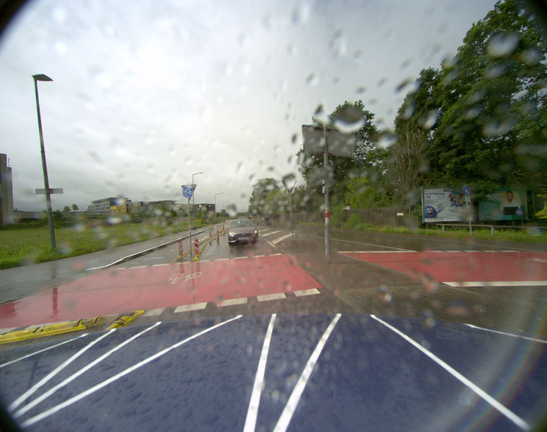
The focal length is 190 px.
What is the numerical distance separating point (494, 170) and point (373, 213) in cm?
803

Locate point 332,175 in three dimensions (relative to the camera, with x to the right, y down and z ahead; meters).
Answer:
(11.20, -8.26, 37.13)

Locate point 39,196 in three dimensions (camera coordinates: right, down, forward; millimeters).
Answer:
(-10722, -971, 8757)

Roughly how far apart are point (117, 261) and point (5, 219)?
91817mm

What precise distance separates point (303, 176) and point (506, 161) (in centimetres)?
2920

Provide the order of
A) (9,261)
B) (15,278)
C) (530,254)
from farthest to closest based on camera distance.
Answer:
(9,261)
(530,254)
(15,278)

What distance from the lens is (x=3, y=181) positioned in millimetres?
58965

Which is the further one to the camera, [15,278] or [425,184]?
[425,184]

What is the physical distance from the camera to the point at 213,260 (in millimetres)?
7714

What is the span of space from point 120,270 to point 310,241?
30.8 ft

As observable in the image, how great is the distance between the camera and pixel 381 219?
16987 mm

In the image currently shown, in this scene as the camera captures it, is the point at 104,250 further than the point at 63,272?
Yes

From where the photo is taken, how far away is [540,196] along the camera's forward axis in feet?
42.6

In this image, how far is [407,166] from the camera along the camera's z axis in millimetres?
15838

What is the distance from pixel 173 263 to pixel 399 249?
15.9 meters

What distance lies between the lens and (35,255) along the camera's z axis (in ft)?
27.9

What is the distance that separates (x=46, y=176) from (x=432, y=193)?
22.7 meters

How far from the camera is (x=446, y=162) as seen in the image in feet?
45.3

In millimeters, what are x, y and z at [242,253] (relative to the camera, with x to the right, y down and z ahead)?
(-1484, 1637, 8806)

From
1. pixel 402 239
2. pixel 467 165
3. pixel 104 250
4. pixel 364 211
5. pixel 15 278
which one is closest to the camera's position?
pixel 15 278

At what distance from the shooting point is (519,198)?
47.7ft

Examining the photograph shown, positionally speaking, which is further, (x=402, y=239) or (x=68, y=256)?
(x=402, y=239)

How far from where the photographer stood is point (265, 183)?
5814 centimetres
